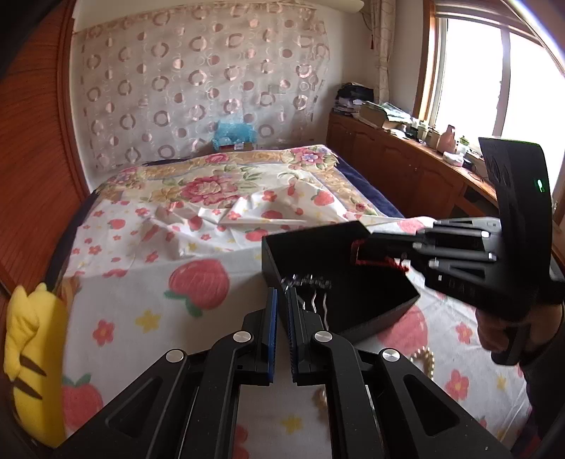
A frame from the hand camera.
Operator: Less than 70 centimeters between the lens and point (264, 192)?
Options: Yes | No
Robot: No
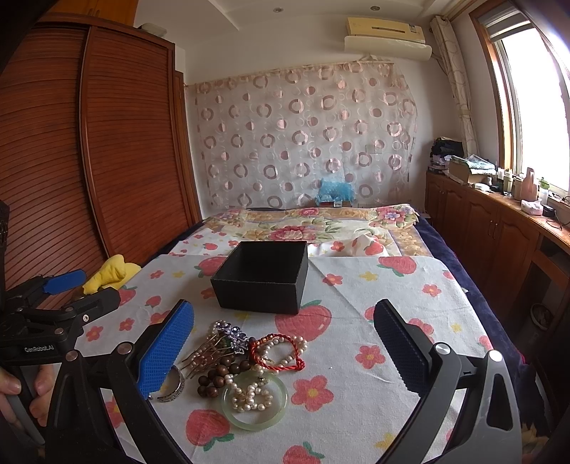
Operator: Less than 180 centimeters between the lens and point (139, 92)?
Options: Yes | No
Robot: Yes
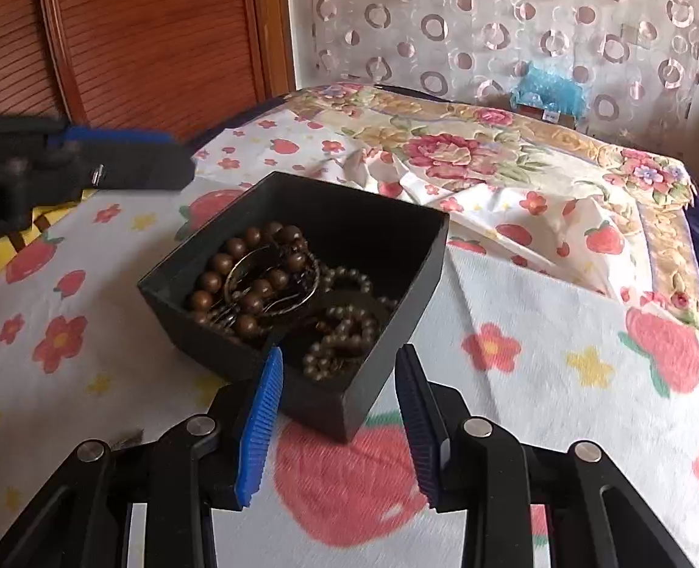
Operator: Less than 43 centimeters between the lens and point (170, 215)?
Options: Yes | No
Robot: Yes
